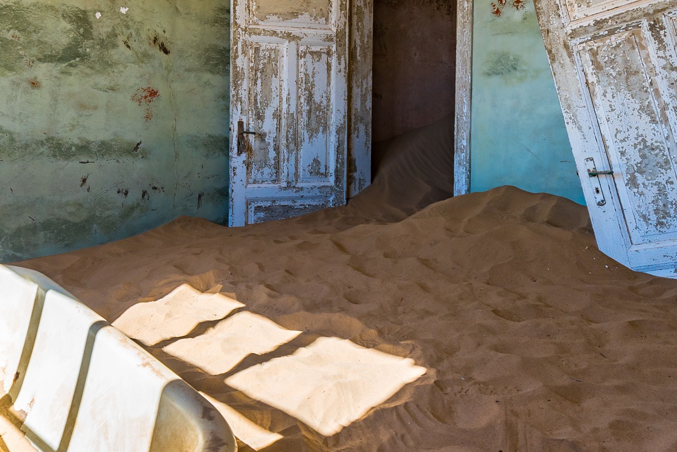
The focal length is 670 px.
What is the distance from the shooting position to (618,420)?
2246 mm

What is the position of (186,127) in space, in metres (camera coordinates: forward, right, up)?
(5.24, -1.23, 0.78)

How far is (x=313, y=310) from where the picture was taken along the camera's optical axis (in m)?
3.35

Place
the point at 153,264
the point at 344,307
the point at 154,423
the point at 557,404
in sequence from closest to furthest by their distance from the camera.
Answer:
the point at 154,423, the point at 557,404, the point at 344,307, the point at 153,264

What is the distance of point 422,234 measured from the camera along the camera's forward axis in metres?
4.23

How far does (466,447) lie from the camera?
210cm

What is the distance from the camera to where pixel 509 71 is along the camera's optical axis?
4.79m

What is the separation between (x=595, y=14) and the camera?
151 inches

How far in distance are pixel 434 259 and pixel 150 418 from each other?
258 centimetres

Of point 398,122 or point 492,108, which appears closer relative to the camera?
point 492,108

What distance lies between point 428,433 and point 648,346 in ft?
3.73

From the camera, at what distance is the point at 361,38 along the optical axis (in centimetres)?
591

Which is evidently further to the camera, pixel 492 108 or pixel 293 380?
pixel 492 108

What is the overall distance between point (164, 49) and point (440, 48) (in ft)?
11.1

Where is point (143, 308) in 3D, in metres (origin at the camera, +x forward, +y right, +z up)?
(3.45, -1.04, -0.44)

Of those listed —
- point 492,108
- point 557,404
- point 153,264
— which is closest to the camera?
point 557,404

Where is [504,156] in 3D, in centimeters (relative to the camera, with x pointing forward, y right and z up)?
(487, 113, 49)

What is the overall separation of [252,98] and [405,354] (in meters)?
3.09

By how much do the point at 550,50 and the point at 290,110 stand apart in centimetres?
216

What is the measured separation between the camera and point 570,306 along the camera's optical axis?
329cm

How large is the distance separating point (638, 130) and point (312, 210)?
264cm

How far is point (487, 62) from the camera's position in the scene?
491 cm

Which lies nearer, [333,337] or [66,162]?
[333,337]
